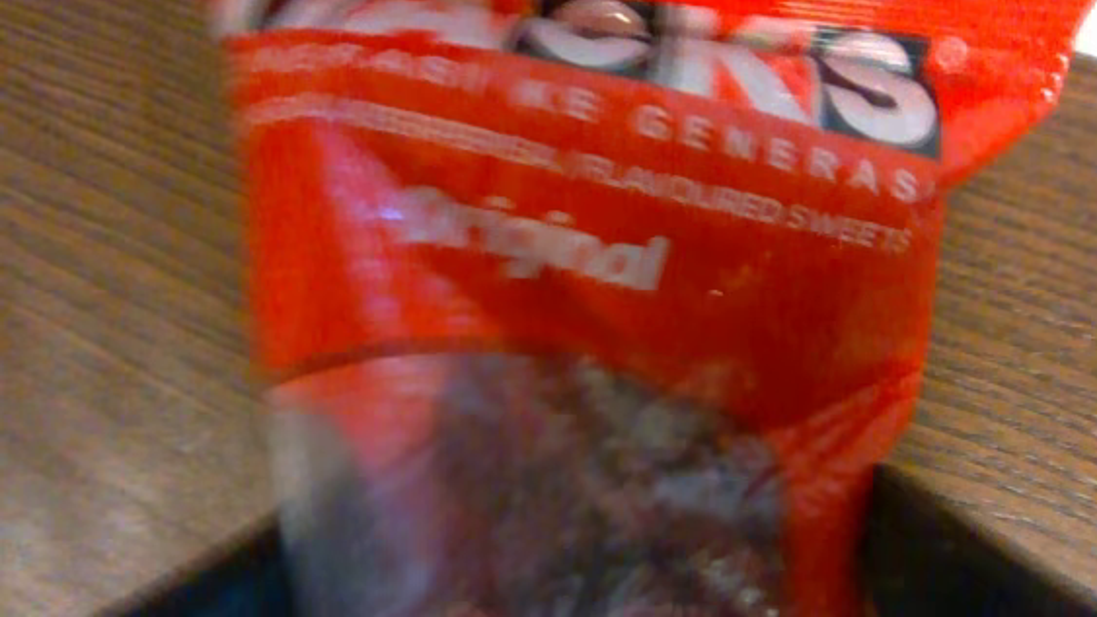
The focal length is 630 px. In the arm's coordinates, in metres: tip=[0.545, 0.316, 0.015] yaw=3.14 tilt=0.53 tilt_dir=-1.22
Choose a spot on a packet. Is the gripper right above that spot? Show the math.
Packet: at (616, 131)
Spot straight below the gripper: (635, 469)
Offset right in the picture ≈ 0.001 m
Offset up in the picture ≈ 0.055 m
Picture right, in the arm's axes = (cos(yaw), sin(yaw)) = (cos(3.14), sin(3.14)) = (-1.000, 0.002)
Picture up, in the arm's axes = (-sin(yaw), cos(yaw)) = (-0.002, -1.000)
Move = offset right × picture right + offset up × picture up = 0.001 × (-1.000, 0.002) + 0.055 × (-0.002, -1.000) = (-0.001, -0.055) m
New position = tip + move = (0.545, 0.316) + (-0.001, -0.055) = (0.544, 0.261) m
Distance to move = √((-0.001)² + (-0.055)²) = 0.055 m
Lined up (within 0.02 m)? 0.055 ≥ 0.02, so no
